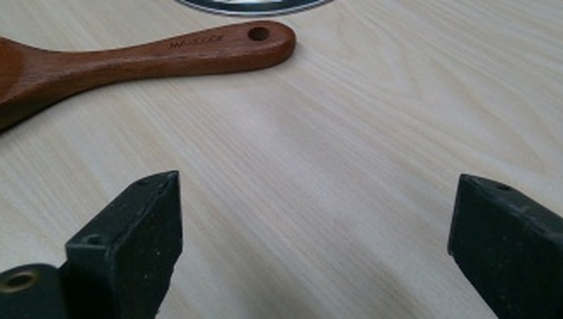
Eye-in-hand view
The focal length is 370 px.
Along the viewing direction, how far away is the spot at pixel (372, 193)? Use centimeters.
Somewhere near 14.3 centimeters.
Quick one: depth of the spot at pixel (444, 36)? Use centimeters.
The spot at pixel (444, 36) sits about 18.8 centimeters away.
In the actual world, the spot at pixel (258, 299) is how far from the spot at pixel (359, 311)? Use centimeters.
Straight line: 3.3 centimeters.
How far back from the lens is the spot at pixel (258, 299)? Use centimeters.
12.3 centimeters or so.
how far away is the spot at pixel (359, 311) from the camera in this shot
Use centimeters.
Roughly 12.0 centimeters.
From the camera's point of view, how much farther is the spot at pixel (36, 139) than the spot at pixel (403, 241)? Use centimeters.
Just about 3.1 centimeters.
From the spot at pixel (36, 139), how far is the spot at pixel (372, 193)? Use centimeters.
It's about 14.7 centimeters.
